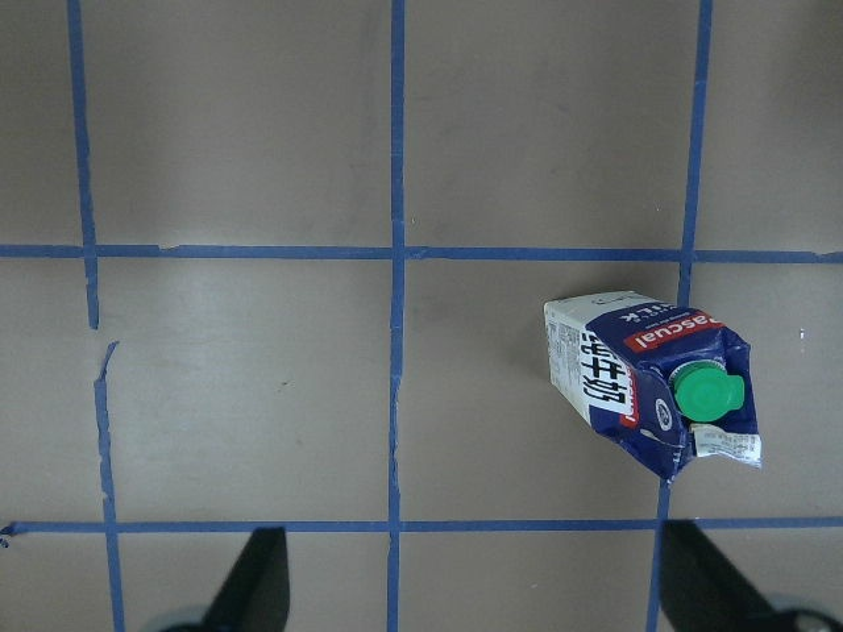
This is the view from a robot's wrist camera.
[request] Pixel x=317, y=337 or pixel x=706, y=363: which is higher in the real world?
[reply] pixel x=706, y=363
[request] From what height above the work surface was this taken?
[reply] 49.6 cm
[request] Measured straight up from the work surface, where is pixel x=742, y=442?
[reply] 19.7 cm
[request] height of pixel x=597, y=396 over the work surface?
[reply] 11.5 cm
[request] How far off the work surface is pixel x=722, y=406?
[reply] 19.2 cm
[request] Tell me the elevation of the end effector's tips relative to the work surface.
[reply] 34.8 cm
